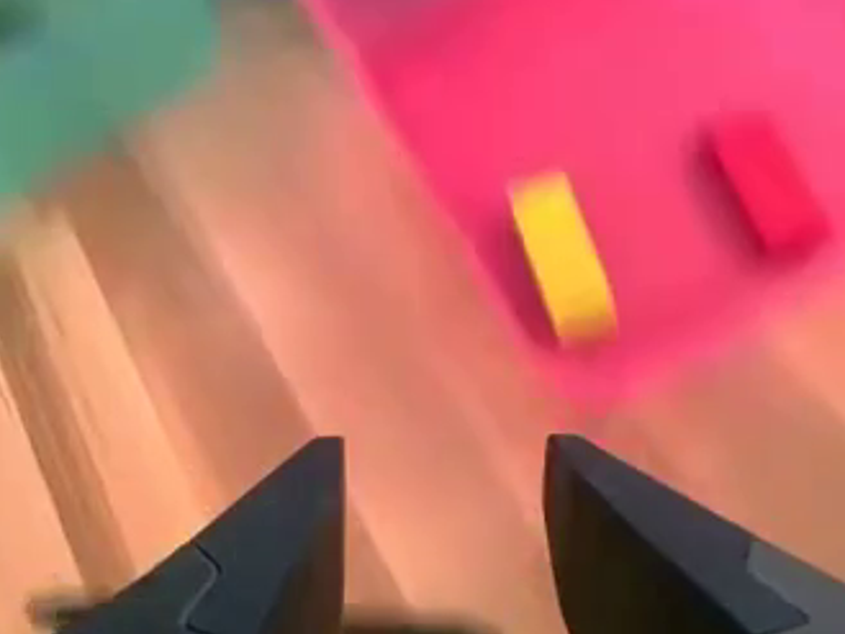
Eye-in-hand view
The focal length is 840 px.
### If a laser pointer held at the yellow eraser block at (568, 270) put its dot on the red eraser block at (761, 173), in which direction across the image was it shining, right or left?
right

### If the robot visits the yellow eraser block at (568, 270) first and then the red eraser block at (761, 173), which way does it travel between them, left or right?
right

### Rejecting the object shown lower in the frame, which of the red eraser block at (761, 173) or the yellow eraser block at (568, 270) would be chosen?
the red eraser block

